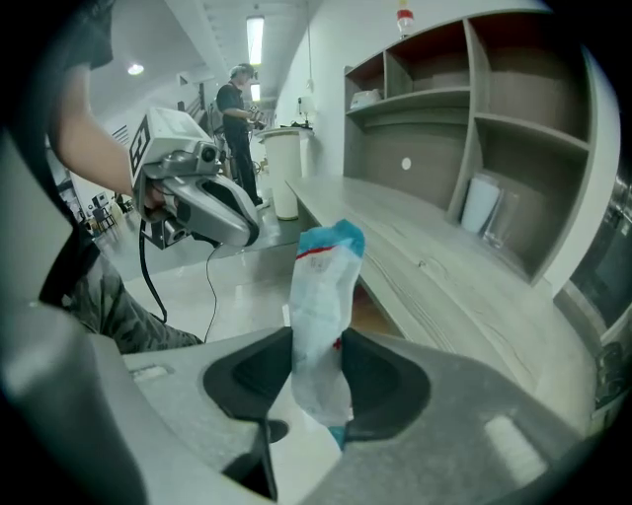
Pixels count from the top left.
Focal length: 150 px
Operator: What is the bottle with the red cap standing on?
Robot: It is standing on top of the shelf unit.
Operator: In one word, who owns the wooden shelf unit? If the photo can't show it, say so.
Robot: Unknown
Operator: Depth to the surface at x=438, y=335, please. Give it in millimetres. Roughly is fine.
Robot: 111 millimetres
Operator: From where this photo was taken, how far away is the small white packet at x=322, y=296 (millimetres)? Roughly is fine.
Robot: 85 millimetres
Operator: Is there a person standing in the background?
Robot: Yes, there is.
Operator: At what distance from the camera does the surface at x=331, y=145 appear (millimetres)? Roughly is fine.
Robot: 1045 millimetres
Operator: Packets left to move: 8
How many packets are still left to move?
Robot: There are 8 packets left to move.
